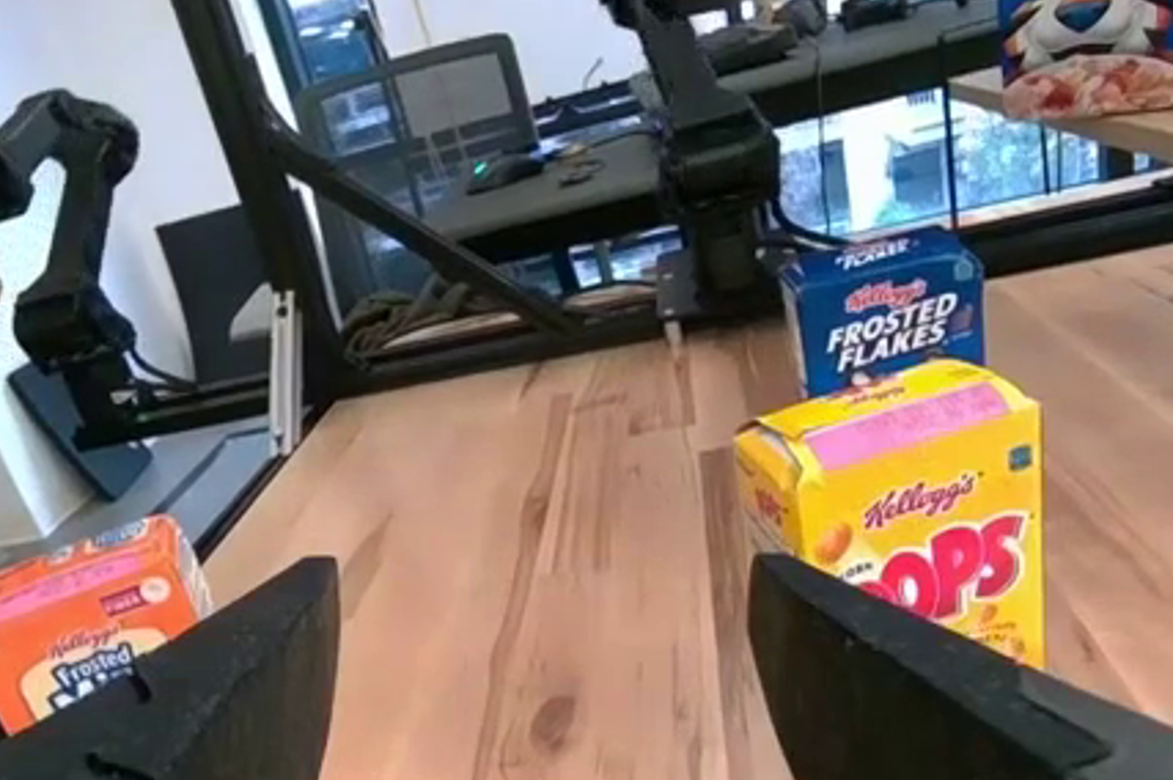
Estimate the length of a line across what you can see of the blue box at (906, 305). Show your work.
Real size ~ 7.9 cm
Edge pixels: (789, 328), (983, 290)
Size in pixels = sqrt((983 - 789)**2 + (328 - 290)**2) = 198 px
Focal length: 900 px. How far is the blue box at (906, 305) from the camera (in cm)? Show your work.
Distance = focal length * real size / size in pixels = 900 * 7.9 / 198 = 35.9 cm
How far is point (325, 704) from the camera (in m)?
0.099
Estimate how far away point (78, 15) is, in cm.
320.5
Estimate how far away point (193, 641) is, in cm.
8.2
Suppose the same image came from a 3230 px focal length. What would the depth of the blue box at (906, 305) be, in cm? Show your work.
Distance = focal length * real size / size in pixels = 3230 * 7.9 / 198 = 128.9 cm
